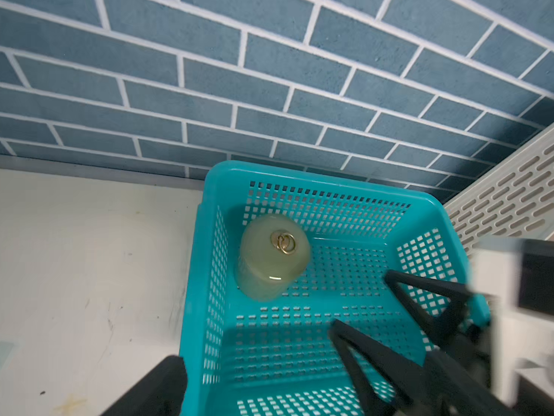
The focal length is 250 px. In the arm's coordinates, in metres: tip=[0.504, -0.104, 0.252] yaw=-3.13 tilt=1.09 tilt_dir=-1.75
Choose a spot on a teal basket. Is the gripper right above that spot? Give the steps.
Teal basket: pixel (263, 364)
Going straight down, the gripper lands at: (230, 381)
Error right in the image ~ 0.035 m
Error up in the image ~ 0.017 m
Image right, in the arm's axes = (cos(yaw), sin(yaw)) = (cos(-3.13), sin(-3.13)) = (-1.000, -0.012)
Image up, in the arm's axes = (-sin(yaw), cos(yaw)) = (0.012, -1.000)
Move = error right * image right + error up * image up = 0.035 * (-1.000, -0.012) + 0.017 * (0.012, -1.000) = (-0.035, -0.017) m
Goal = tip + move = (0.504, -0.104) + (-0.035, -0.017) = (0.469, -0.121) m
Length of the move = sqrt((-0.035)**2 + (-0.017)**2) = 0.039 m
Lined up (within 0.02 m)? 0.039 >= 0.02, so no
